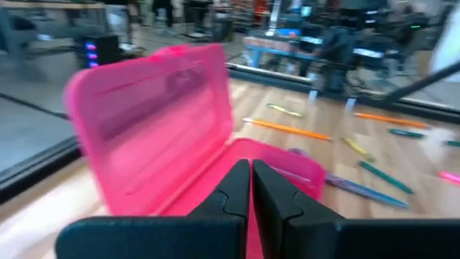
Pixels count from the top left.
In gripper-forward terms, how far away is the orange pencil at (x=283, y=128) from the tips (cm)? 37.7
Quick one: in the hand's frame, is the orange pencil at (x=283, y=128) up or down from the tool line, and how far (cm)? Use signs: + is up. -10.8
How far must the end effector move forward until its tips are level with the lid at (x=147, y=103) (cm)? 13.2
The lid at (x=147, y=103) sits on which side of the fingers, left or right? left
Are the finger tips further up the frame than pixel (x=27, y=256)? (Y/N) Y
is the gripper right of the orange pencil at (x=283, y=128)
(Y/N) N
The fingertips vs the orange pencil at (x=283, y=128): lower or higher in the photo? lower
